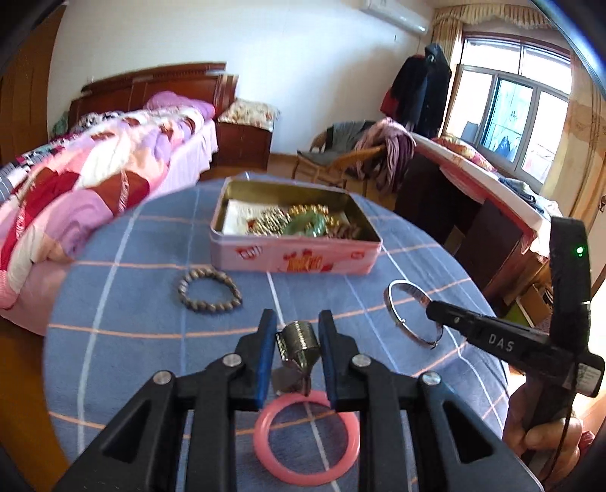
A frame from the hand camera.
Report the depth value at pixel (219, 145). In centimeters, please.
around 186.1 cm

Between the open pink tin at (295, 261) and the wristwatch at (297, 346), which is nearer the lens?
the wristwatch

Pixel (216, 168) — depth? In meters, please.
around 1.947 m

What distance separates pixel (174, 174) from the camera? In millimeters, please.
around 906 mm

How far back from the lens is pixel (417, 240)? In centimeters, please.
around 37.0 cm

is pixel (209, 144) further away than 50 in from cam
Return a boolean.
true

